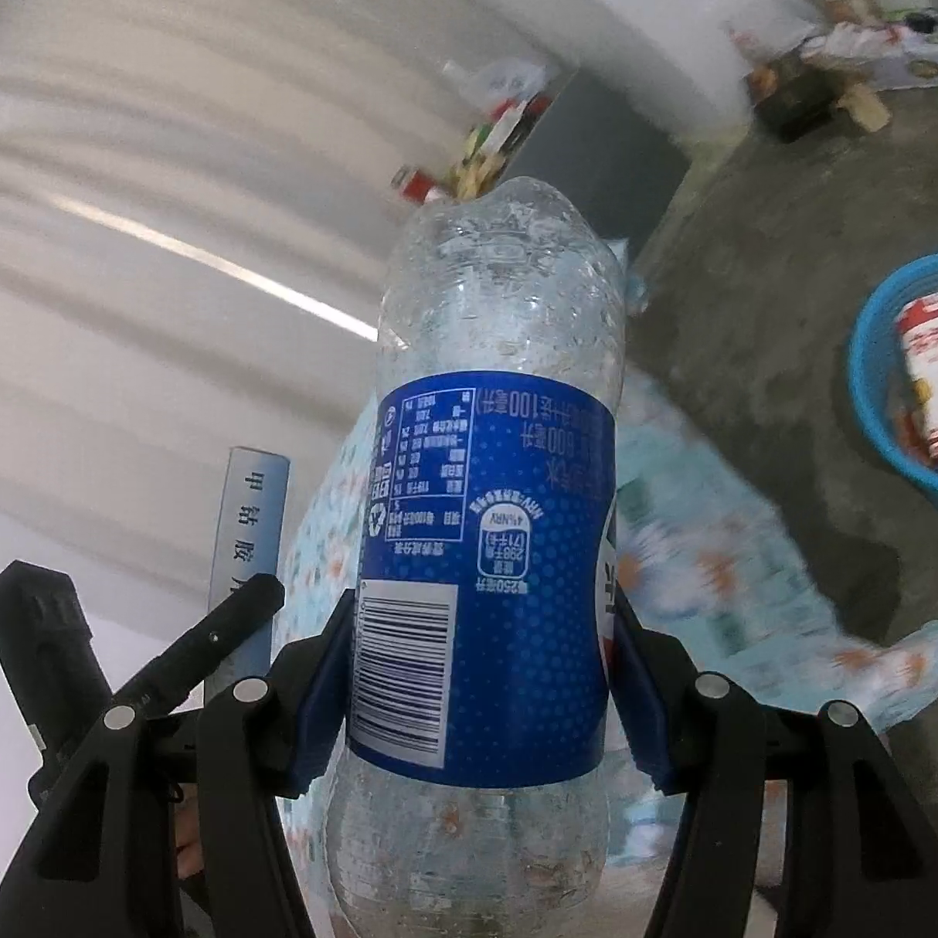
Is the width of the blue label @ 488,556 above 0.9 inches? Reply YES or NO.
YES

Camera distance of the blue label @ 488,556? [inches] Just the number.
3.4

